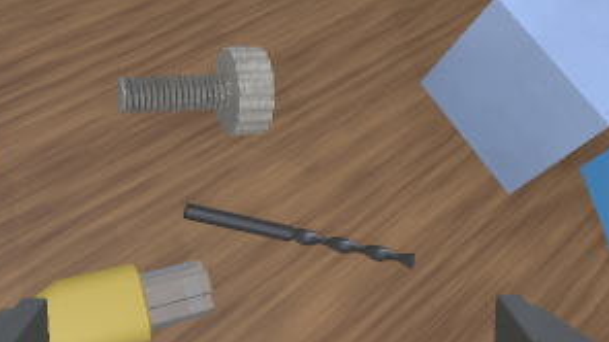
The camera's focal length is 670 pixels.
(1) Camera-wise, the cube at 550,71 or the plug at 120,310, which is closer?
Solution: the plug
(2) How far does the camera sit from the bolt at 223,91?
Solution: approx. 173 millimeters
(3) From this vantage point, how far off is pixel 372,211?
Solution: approx. 191 millimeters
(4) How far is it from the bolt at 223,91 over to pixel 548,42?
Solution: approx. 88 millimeters
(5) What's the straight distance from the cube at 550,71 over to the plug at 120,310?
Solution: approx. 123 millimeters
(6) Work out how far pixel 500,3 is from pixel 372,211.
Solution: approx. 67 millimeters
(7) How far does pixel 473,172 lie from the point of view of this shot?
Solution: approx. 209 millimeters
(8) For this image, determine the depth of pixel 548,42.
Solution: approx. 178 millimeters
